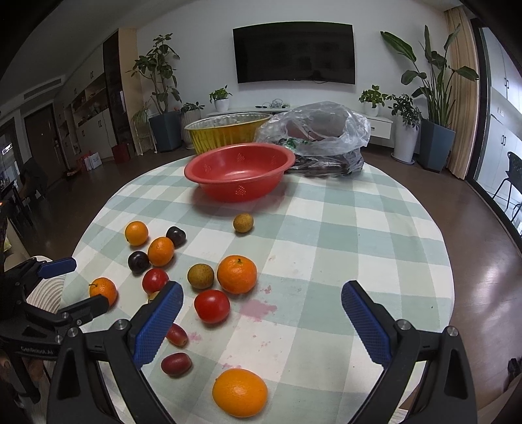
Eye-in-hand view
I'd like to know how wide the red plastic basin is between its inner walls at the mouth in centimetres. approx. 18 cm
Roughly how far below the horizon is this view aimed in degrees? approx. 34°
